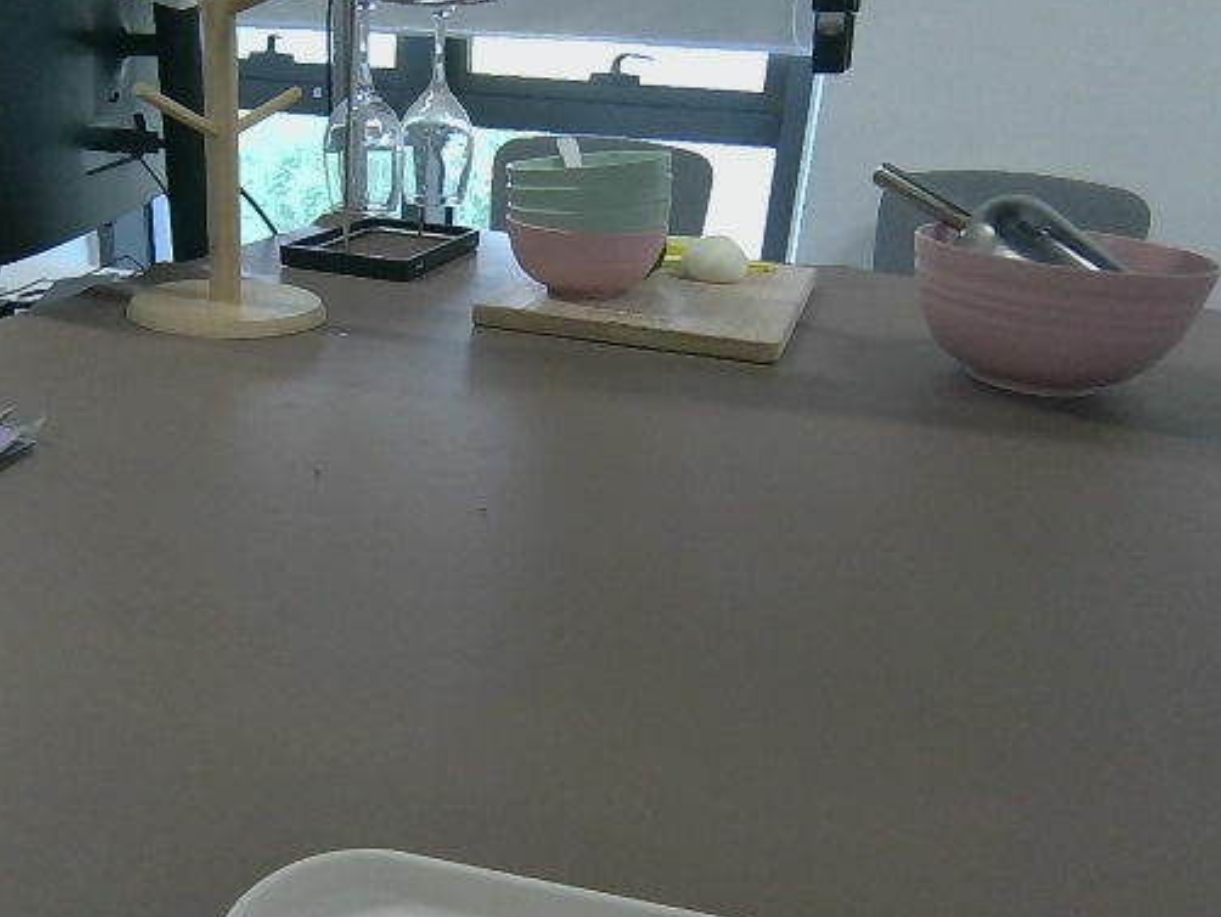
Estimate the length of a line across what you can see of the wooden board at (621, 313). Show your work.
Physical span ≈ 25.9 cm
Endpoints: (475, 313), (799, 313)
Apparent span = 799 - 475 = 324 px
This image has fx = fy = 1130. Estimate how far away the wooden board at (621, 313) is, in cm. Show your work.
Distance from the camera = focal length * physical span / apparent span = 1130 * 25.9 / 324 = 90.3 cm
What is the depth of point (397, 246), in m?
1.099
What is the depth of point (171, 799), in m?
0.327
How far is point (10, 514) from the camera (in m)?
0.503
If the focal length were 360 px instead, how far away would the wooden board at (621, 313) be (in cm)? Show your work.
Distance from the camera = focal length * physical span / apparent span = 360 * 25.9 / 324 = 28.8 cm
